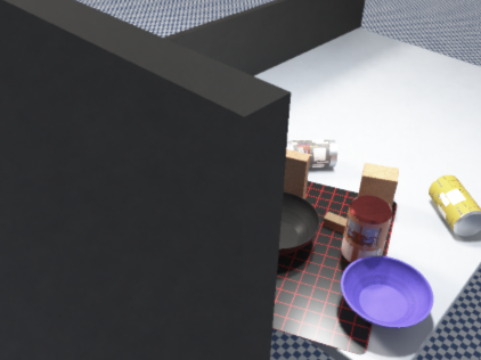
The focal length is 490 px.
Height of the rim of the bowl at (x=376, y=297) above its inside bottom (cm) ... 3.4 cm
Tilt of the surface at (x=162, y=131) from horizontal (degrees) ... 90 degrees
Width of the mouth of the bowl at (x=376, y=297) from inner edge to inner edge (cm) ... 14.0 cm
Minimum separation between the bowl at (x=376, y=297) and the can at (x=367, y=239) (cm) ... 1.1 cm
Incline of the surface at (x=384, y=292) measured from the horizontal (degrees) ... 1 degree
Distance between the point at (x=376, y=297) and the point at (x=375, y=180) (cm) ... 24.6 cm
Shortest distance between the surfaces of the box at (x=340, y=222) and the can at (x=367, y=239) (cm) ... 1.3 cm
